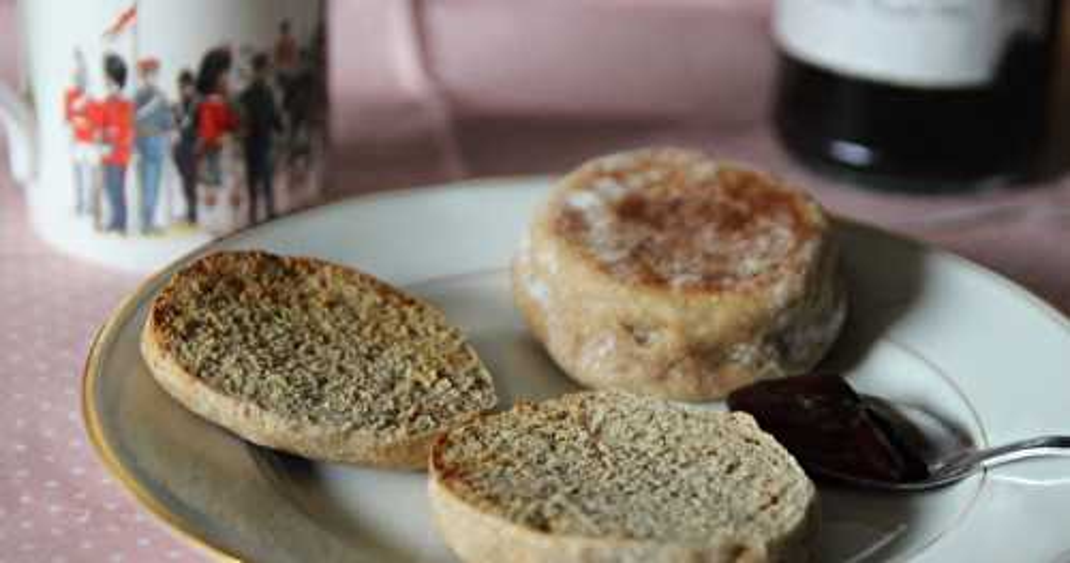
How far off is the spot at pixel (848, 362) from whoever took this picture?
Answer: Roughly 61.7 cm
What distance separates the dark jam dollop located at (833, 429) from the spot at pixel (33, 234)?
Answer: Roughly 22.9 cm
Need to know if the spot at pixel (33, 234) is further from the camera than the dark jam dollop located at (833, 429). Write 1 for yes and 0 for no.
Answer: 1
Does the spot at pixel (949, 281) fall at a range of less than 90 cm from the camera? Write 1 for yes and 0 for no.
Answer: 1
